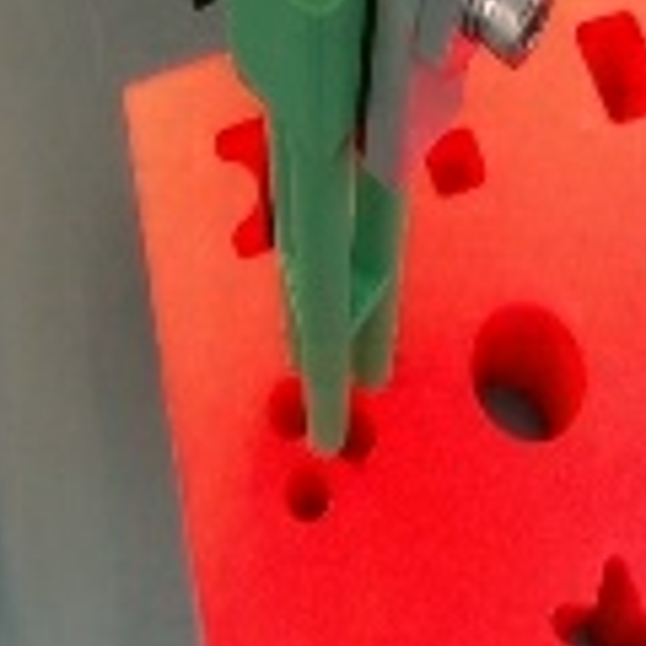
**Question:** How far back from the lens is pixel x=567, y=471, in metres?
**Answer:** 0.263 m, roughly.

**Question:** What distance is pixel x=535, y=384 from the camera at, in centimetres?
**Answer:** About 30.5 cm.

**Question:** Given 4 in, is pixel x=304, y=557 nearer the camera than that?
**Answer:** no

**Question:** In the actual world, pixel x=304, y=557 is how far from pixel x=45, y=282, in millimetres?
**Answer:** Best guess: 154 mm.

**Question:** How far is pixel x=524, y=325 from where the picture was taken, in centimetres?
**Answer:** Approximately 28.8 cm.

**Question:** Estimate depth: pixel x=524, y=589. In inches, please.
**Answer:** Roughly 9.9 in.

